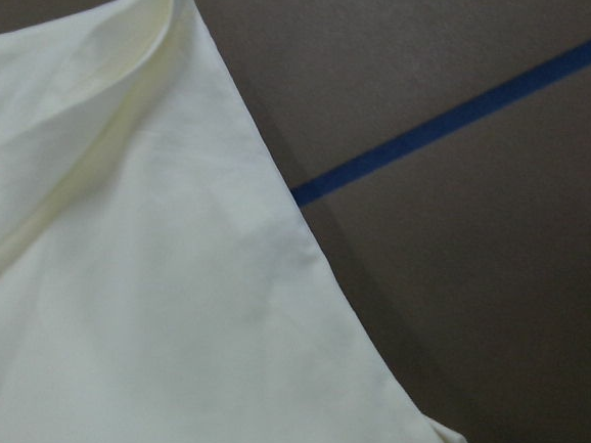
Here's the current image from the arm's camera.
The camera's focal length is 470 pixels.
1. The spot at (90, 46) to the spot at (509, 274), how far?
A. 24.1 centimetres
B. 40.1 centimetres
A. 24.1 centimetres
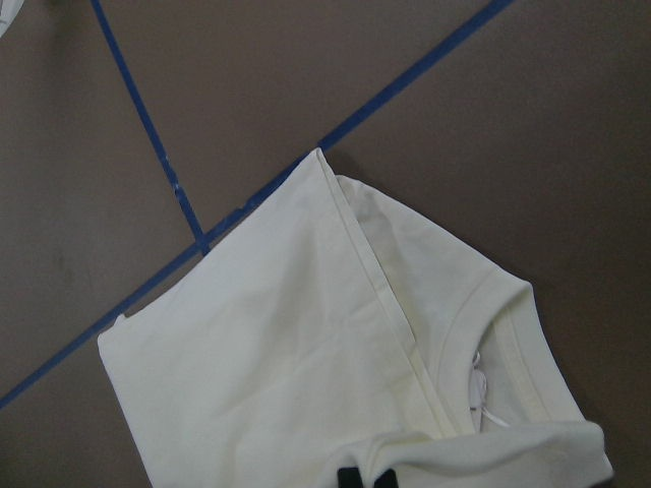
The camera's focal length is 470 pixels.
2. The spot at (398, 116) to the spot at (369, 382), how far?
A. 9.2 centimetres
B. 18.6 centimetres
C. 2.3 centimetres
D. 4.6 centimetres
B. 18.6 centimetres
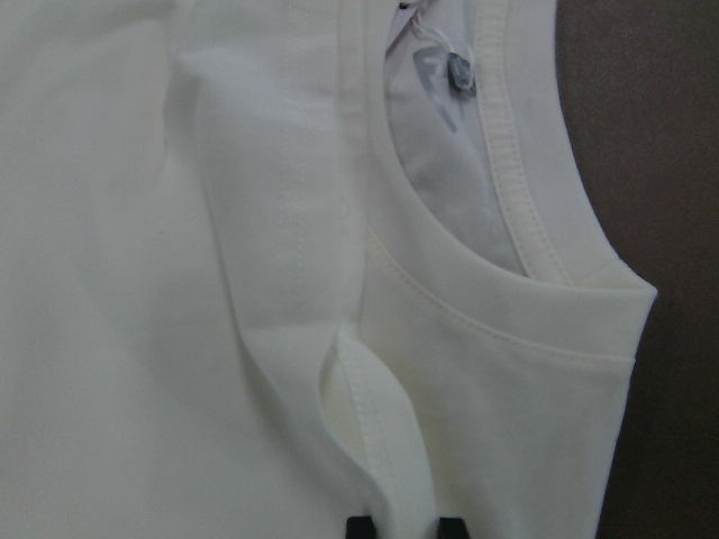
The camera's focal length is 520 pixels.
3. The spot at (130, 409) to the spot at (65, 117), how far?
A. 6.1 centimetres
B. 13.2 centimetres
B. 13.2 centimetres
